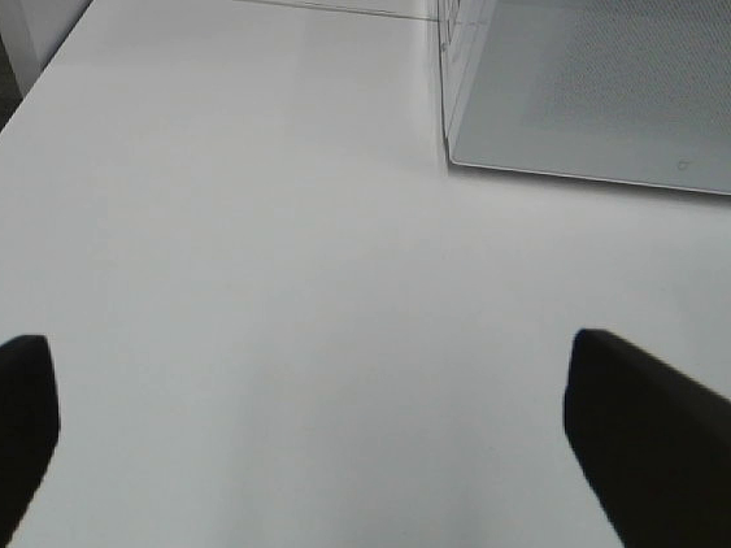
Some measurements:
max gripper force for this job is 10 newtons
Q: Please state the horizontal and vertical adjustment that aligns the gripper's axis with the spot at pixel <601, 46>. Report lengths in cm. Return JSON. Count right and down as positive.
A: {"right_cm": 16.8, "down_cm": -3.0}
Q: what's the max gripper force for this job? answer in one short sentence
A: the max gripper force is 10 newtons.
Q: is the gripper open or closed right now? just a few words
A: it's open
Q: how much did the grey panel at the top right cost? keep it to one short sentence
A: i can't tell what it cost from a photo.
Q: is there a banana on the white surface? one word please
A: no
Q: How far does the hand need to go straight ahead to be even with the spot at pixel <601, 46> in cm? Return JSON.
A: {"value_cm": 27.2}
